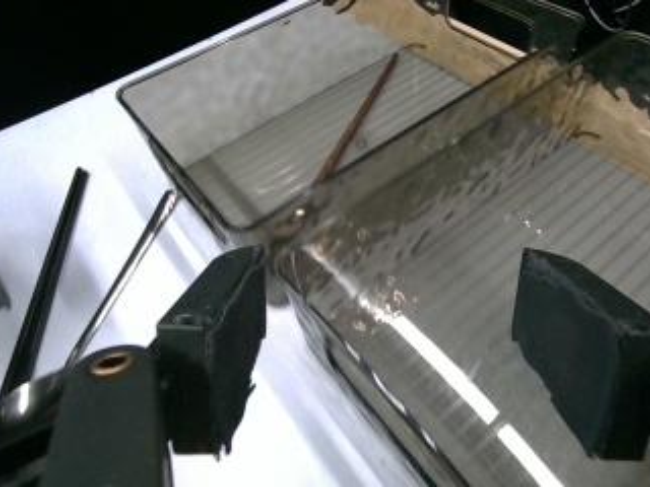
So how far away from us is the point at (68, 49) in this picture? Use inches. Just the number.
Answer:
19.5
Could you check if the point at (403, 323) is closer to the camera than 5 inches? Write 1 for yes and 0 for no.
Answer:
0
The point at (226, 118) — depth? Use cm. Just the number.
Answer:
34.0
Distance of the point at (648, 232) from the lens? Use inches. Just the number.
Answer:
10.1
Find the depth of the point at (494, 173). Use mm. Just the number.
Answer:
267
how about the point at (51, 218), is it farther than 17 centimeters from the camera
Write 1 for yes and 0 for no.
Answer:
1
